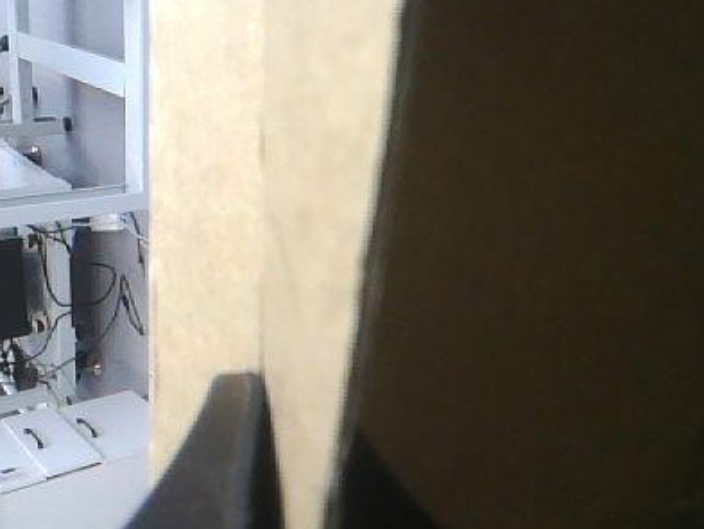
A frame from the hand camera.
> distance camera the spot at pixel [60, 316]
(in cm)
257.0 centimeters
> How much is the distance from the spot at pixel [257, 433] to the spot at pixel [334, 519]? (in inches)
0.9 inches
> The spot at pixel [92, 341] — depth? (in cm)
270.2 centimeters
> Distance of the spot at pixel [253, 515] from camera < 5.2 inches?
Yep
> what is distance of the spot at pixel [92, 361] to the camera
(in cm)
272.6 centimeters
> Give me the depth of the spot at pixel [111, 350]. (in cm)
260.1 centimeters
